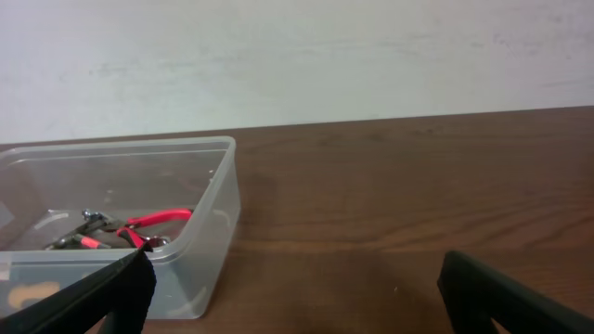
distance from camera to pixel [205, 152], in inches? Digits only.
14.1
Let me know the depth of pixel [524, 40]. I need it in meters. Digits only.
0.526
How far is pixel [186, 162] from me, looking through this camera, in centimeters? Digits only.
37.0
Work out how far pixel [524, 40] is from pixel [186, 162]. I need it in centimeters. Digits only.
60.2
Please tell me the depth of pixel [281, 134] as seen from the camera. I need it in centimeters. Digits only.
59.2
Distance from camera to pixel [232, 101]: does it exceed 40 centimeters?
yes
